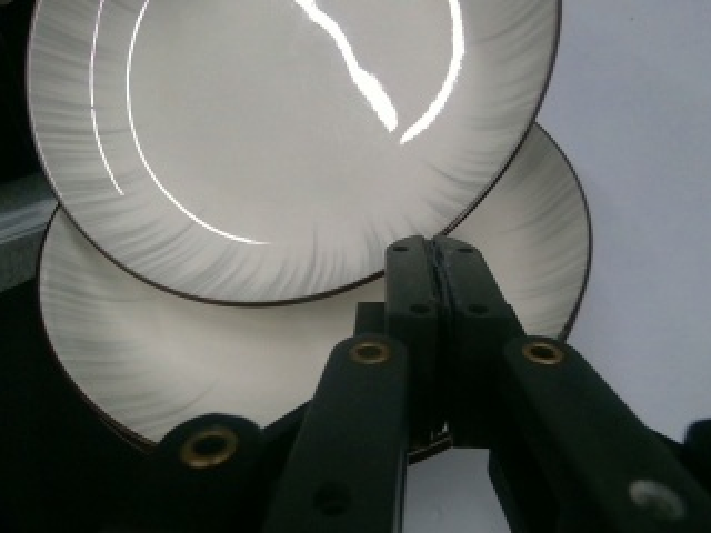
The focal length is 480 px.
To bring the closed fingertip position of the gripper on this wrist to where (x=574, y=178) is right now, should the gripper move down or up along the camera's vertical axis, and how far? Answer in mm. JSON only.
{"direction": "up", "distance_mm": 37}

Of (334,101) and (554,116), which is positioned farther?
(554,116)

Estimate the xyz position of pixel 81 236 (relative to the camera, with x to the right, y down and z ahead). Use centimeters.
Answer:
(-9.9, -1.1, 18.2)

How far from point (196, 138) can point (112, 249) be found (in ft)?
0.17

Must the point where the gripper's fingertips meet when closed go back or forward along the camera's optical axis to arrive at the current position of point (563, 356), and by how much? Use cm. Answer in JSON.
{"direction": "back", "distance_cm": 4.2}

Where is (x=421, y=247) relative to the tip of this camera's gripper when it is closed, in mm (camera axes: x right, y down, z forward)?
(-1, -11, 3)

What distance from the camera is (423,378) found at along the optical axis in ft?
0.26

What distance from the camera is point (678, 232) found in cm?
19.6

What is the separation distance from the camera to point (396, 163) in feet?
0.58

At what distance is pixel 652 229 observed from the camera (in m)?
0.20

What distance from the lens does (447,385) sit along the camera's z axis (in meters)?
0.08

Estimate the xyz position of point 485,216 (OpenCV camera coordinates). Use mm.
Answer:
(51, -20, 186)

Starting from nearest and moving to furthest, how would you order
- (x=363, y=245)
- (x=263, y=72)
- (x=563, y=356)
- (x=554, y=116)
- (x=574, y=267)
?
(x=563, y=356) < (x=574, y=267) < (x=363, y=245) < (x=263, y=72) < (x=554, y=116)

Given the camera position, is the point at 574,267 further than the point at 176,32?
No

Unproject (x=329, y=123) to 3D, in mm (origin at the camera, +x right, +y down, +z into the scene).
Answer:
(-9, -54, 185)

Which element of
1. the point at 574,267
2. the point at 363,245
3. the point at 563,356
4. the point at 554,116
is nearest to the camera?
the point at 563,356

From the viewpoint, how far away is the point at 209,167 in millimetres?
186

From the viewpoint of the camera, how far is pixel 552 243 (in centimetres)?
16.0

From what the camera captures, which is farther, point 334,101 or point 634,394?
point 334,101

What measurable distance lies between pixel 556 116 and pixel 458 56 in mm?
97

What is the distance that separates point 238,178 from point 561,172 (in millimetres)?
118

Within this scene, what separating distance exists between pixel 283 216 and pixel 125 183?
60 millimetres

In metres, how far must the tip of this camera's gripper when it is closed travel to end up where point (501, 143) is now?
0.08

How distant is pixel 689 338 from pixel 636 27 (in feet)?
0.77

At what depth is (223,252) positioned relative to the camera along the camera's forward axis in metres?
0.18

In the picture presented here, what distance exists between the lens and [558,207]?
0.538ft

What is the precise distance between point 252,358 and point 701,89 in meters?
0.28
